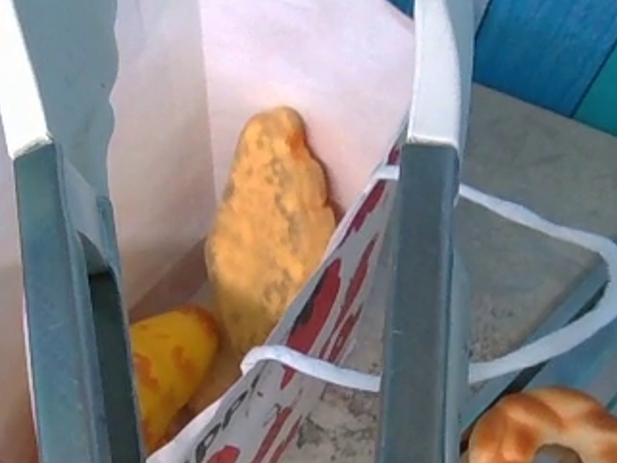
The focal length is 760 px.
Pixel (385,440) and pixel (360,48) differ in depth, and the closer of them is pixel (385,440).
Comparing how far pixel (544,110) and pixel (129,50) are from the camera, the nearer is pixel (129,50).
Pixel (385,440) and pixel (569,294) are 490 mm apart.
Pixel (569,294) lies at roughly 537 mm from the camera.
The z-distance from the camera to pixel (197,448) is 206 mm.
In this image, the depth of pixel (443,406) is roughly 81 mm.
